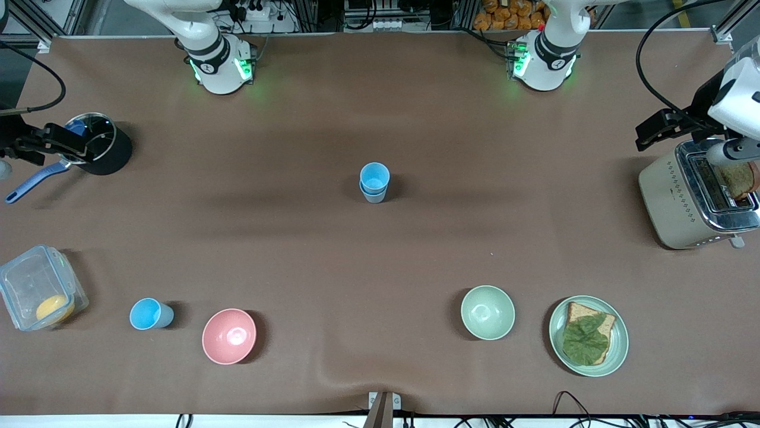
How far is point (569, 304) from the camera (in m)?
1.01
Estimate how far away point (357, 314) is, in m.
1.03
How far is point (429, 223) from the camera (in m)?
1.11
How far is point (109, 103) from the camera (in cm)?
128.4
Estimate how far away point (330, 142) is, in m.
1.21
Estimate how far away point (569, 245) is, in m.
1.08
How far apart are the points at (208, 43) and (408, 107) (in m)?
0.61
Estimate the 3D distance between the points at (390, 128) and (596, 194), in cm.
63.6
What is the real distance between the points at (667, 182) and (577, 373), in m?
0.55
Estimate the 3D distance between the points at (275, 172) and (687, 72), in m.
1.36
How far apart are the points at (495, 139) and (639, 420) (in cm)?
81.4
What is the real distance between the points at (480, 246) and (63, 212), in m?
1.21
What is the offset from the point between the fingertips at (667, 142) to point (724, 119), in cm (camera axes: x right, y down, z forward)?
-7.4, 0.9, -19.0
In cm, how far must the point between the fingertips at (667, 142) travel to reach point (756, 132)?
20.9
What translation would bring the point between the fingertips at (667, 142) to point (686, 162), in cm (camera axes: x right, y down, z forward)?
28.6, -1.0, 32.5
